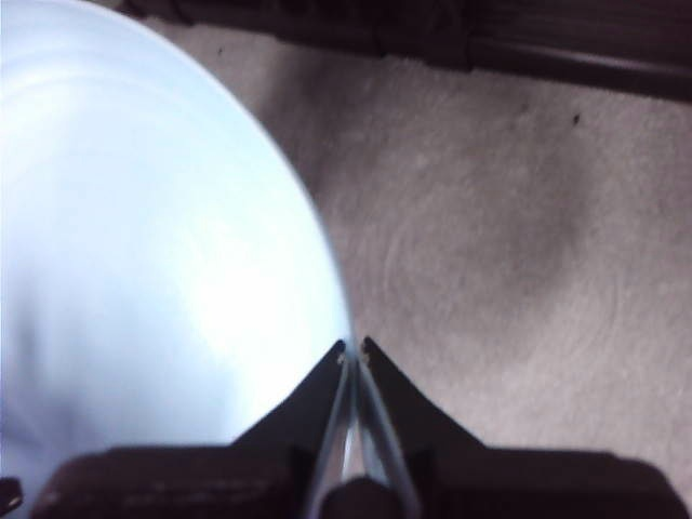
Prompt: From the viewpoint of this shot, is the point at (675,484) under 0.1 m away? Write 1 for yes and 0 for no.
Response: 0

Prompt: What's the camera's distance to the point at (422,337)?
Response: 0.258 m

Prompt: Hey, which is nearer the camera, the point at (350,498) or the point at (456,276)?
Response: The point at (350,498)

